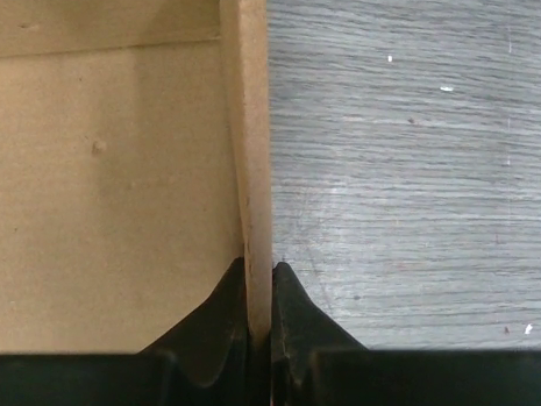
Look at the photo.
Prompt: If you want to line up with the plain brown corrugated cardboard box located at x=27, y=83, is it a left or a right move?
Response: left

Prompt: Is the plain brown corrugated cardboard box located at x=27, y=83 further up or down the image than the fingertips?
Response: up

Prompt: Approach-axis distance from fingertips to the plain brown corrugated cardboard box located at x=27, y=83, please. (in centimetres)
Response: approximately 3.1 centimetres

